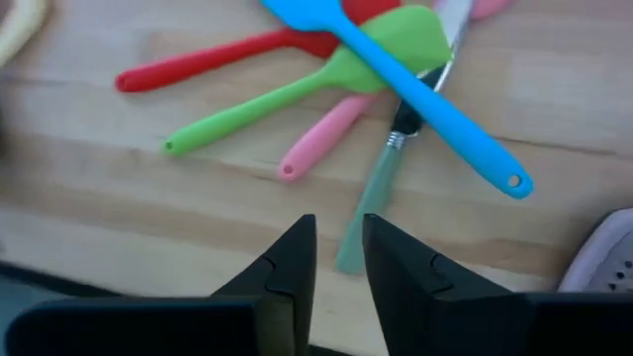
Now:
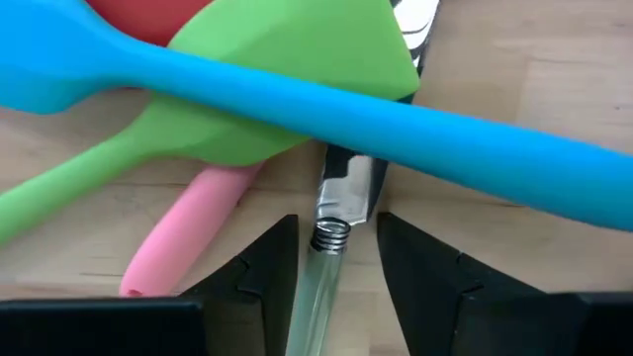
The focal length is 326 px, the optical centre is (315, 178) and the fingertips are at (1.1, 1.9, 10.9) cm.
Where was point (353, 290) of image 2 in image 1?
[406, 187]
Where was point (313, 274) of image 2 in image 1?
[384, 159]
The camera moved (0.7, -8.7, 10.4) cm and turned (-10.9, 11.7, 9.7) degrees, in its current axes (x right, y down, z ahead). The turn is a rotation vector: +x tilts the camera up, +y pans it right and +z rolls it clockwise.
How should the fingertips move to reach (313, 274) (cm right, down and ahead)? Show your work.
Match in image 1: (384, 159)
Lens distortion: small
Without the rotation = (384, 159) rotated by (10.9, -11.7, -9.7) degrees = (308, 90)
Disparity in y = 90 - 274 = -184 px
Pixels from centre = 90 - 178 = -88 px
Depth = (focal length * move down - pixels from centre * move ahead) / disparity = (326 * (-8.7) - (-88) * 10.4) / (-184) = (-2836.2 - (-915.2)) / (-184) = -1921 / (-184) = 10.4 cm
Right of the camera = (x - centre x) * depth / focal length = (313 - 315) * 10.4 / 326 = -0.1 cm
Down from the camera = (y - centre y) * depth / focal length = (274 - 178) * 10.4 / 326 = 3.1 cm
From the fingertips = (right, down, depth) - fingertips = (-0.1, 3.1, 10.4) - (1.1, 1.9, 10.9) = (-1.2, 1.2, -0.5) cm
Would closing now pinch that exact spot? yes
